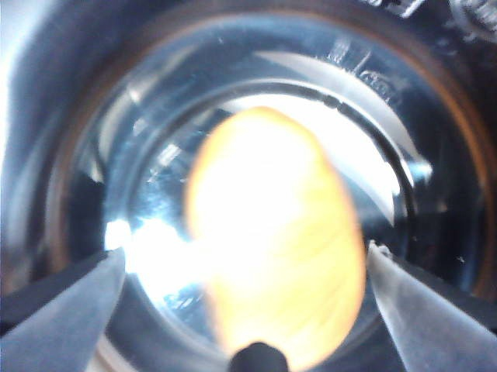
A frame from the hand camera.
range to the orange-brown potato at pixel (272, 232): 4 in
